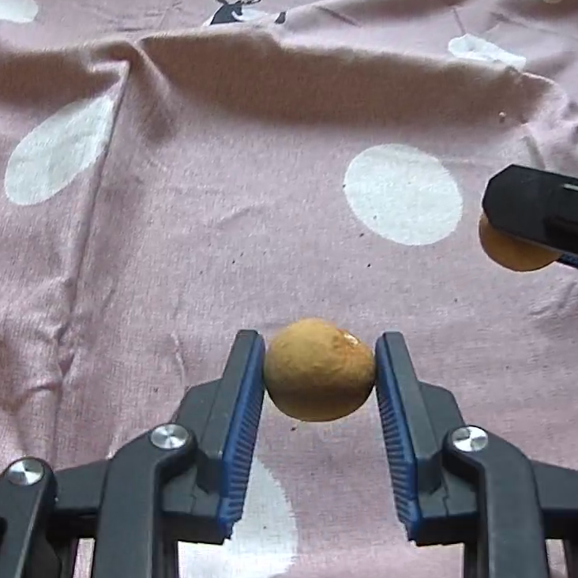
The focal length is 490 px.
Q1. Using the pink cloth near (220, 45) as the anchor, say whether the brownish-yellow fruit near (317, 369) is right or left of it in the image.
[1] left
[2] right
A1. [2] right

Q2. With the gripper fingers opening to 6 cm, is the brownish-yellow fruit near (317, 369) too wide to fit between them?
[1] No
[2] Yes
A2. [1] No

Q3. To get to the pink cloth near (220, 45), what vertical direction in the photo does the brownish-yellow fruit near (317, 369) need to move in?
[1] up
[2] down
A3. [1] up

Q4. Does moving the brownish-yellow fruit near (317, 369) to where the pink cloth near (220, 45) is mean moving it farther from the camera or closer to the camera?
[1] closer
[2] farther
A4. [2] farther

